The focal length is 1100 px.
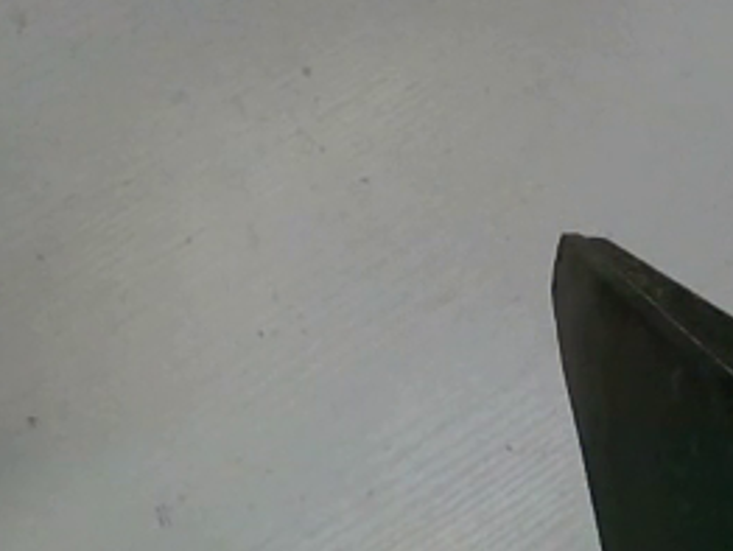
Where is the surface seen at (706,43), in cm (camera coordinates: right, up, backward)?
(11.6, 8.0, -37.8)

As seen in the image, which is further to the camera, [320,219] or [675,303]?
[320,219]

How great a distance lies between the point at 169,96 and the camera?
1.076ft

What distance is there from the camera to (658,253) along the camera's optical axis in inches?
14.29

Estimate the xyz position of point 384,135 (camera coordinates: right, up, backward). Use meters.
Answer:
(0.005, 0.044, -0.344)

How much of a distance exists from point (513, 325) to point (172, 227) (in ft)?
0.36

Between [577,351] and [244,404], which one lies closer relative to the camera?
[577,351]

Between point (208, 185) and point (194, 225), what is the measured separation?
1.3 centimetres

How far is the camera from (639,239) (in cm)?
36.2

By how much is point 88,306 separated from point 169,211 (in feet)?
0.12

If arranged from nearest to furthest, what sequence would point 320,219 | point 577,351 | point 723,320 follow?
1. point 723,320
2. point 577,351
3. point 320,219

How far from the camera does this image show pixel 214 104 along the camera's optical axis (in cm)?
33.1

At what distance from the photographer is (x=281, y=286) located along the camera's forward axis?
330 mm

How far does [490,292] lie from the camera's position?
1.137 feet

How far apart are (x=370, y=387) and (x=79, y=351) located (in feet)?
0.28

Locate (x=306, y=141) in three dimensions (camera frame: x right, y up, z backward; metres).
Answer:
(-0.019, 0.042, -0.337)

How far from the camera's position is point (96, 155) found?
12.61 inches

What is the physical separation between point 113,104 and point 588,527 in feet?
0.63

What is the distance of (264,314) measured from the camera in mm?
328

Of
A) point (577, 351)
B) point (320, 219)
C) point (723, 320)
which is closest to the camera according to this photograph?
point (723, 320)

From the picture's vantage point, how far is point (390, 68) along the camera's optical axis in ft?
1.14

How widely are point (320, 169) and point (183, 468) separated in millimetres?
97
